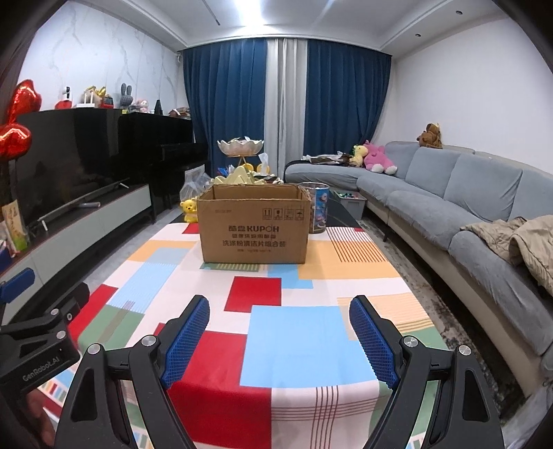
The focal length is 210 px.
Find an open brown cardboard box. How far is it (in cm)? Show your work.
Pixel: (254, 230)
Opposite edges: (199, 223), (308, 223)
Span in pixels = 308 - 199 = 109 px
True span: about 22.8 cm
Distance = focal length * true span / span in pixels = 210 * 22.8 / 109 = 43.9 cm
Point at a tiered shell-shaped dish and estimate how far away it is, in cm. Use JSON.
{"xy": [240, 147], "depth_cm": 77.7}
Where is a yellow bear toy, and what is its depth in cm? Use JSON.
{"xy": [189, 210], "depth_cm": 68.5}
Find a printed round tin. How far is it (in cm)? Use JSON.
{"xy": [318, 207], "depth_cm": 61.1}
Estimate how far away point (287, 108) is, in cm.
251.7
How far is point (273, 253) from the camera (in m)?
0.465
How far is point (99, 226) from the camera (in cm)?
106.4
